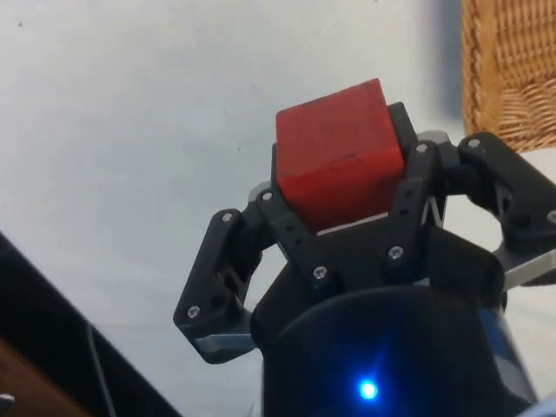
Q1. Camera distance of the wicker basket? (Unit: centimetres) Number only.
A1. 41.5

